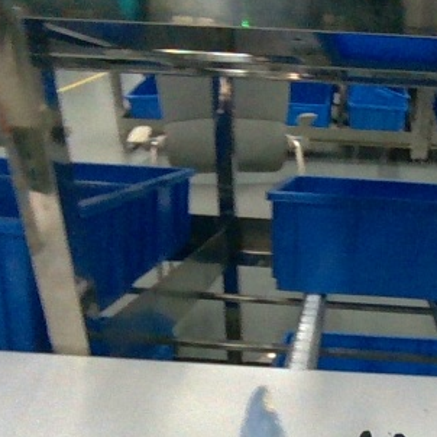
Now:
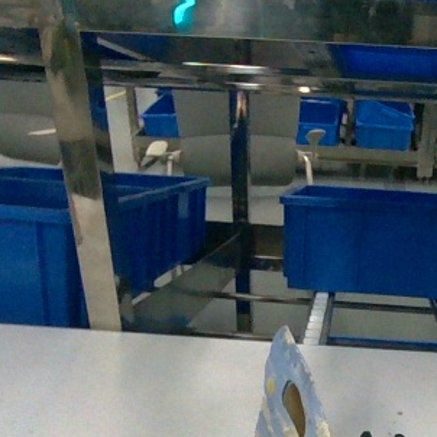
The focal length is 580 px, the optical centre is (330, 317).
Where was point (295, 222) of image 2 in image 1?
[284, 220]
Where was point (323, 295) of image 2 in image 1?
[314, 298]
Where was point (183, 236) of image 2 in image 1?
[165, 233]
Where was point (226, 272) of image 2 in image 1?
[212, 269]
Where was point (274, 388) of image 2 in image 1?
out of view
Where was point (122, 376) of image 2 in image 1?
[86, 412]
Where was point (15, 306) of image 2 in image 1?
out of view
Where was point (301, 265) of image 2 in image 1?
[291, 266]
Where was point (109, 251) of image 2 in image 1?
[70, 268]
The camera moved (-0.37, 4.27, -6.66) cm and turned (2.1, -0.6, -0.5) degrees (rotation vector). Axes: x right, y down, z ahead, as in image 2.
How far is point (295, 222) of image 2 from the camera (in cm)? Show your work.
Match in image 1: (284, 220)
Lens distortion: small
Corrected for the turn = (284, 220) rotated by (-2.1, 0.6, 0.5) degrees = (291, 241)
Parallax in y = 241 − 222 = 19 px
Pixels from centre = 241 − 317 = -76 px
Depth = (focal length × move down − pixels from centre × move ahead) ÷ parallax = (580 × 4.27 − (-76) × (-6.66)) ÷ 19 = (2476.6 − 506.16) ÷ 19 = 1970.44 ÷ 19 = 103.7 cm
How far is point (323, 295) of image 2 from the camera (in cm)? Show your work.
Match in image 1: (314, 298)
Lens distortion: small
Corrected for the turn = (314, 298) rotated by (-2.1, 0.6, 0.5) degrees = (320, 319)
Parallax in y = 319 − 295 = 24 px
Pixels from centre = 319 − 317 = 2 px
Depth = (focal length × move down − pixels from centre × move ahead) ÷ parallax = (580 × 4.27 − 2 × (-6.66)) ÷ 24 = (2476.6 − (-13.32)) ÷ 24 = 2489.92 ÷ 24 = 103.7 cm
